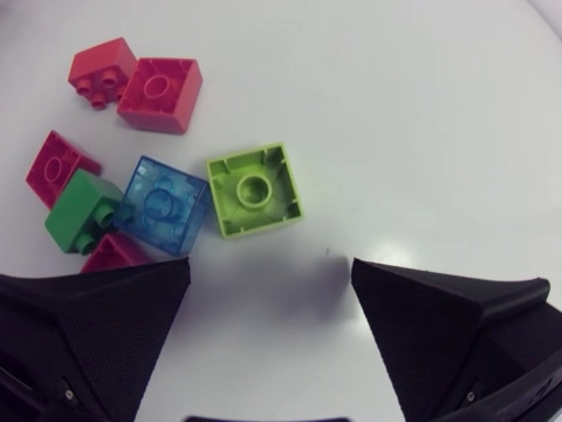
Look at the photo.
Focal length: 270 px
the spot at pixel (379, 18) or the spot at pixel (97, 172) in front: spot at pixel (97, 172)
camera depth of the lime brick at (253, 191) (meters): 0.107
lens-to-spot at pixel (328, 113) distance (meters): 0.129
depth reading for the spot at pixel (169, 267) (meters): 0.085
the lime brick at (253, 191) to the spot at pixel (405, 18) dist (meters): 0.177
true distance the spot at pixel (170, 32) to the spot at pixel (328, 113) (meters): 0.111
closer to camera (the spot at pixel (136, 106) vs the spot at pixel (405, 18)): spot at pixel (136, 106)
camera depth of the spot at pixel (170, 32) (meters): 0.128
